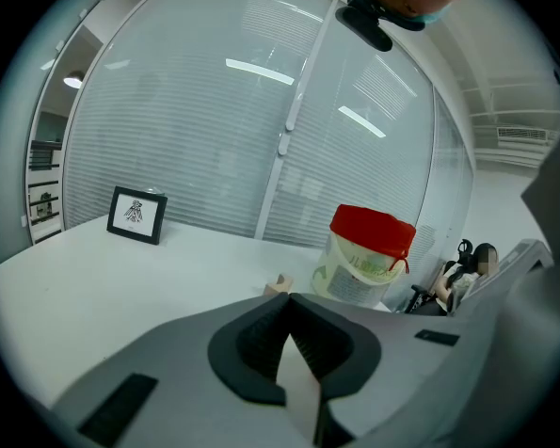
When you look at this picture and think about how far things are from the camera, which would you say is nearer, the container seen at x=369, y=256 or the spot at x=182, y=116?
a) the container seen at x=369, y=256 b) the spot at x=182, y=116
a
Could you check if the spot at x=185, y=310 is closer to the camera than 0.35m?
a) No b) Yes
b
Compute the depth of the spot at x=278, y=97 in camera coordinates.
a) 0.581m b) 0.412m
b
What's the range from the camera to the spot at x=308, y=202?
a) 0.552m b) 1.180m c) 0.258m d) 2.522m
a
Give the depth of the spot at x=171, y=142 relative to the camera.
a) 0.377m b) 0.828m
a
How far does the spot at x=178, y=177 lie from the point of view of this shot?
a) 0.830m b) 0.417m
b
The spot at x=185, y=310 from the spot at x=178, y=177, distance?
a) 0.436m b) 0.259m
a
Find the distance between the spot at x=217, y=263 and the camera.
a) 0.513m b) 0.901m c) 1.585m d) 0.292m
d
